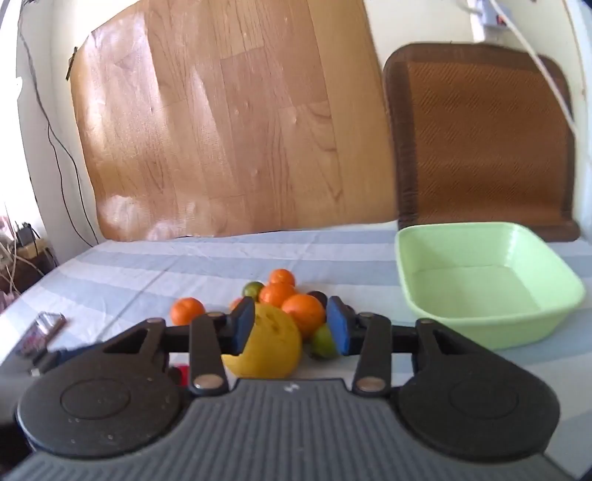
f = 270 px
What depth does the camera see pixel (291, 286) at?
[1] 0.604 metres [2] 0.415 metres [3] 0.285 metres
[3] 0.285 metres
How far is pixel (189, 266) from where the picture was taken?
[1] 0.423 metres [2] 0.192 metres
[1] 0.423 metres
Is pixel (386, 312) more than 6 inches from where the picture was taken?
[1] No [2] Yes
[2] Yes
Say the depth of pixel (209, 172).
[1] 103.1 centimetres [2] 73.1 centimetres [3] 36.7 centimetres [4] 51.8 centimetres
[4] 51.8 centimetres
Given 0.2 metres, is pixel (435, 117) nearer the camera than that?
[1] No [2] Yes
[1] No
